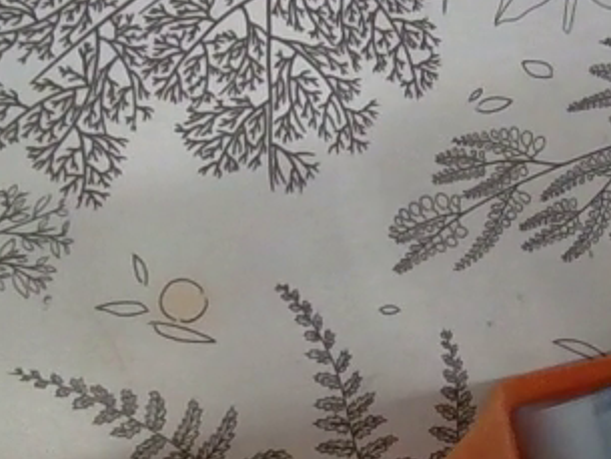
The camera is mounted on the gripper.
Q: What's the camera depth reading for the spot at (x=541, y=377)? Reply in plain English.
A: Roughly 12.8 cm.
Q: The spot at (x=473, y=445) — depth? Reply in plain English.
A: Close to 11.1 cm.
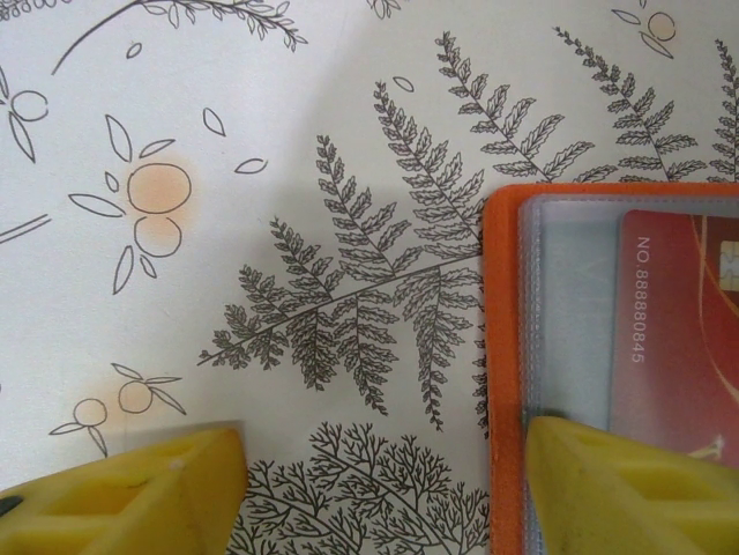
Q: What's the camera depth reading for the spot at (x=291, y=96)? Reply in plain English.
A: Roughly 9.8 cm.
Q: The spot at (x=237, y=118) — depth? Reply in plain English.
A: Close to 9.7 cm.
